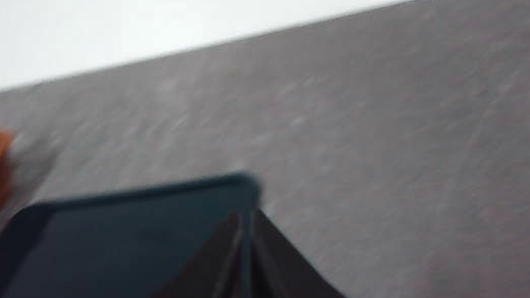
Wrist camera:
Determine the left-right offset of the dark tray located at (103, 269) from the fingertips.
Left 12 centimetres.
Per the end effector's camera, does it need to go up or down to point at the dark tray located at (103, 269)?
Down.
Along the tool's pointing axis, how far past the tip is the dark tray located at (103, 269)?
About 22 centimetres.
